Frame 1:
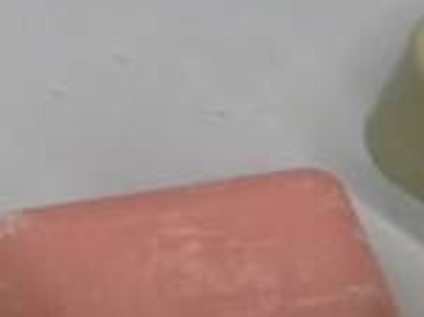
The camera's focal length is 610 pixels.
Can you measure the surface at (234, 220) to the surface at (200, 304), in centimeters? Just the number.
1.9
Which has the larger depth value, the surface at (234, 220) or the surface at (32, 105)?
surface at (32, 105)
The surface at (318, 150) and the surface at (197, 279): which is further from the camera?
surface at (318, 150)
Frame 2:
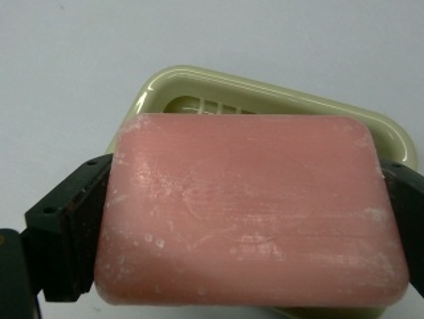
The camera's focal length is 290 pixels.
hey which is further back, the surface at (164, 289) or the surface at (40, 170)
surface at (40, 170)
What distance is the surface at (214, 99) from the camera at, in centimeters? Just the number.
14.3
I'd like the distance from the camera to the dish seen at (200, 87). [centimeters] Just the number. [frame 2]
14.0
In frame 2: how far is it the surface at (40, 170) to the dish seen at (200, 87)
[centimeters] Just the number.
11.0
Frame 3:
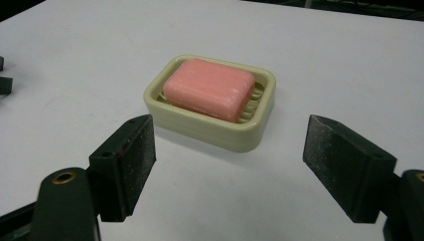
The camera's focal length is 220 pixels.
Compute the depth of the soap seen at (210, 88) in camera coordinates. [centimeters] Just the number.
19.7
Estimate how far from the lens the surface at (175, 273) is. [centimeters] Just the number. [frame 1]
11.3
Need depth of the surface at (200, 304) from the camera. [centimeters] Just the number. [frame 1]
11.0
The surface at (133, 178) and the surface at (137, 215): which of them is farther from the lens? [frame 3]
surface at (137, 215)
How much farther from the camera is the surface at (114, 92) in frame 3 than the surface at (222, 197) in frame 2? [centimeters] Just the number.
20.7
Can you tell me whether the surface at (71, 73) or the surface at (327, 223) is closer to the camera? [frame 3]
surface at (327, 223)
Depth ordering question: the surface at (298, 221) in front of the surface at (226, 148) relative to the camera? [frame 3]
Yes.
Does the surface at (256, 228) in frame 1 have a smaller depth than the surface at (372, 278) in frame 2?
No.
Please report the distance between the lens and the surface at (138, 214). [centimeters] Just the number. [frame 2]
6.9
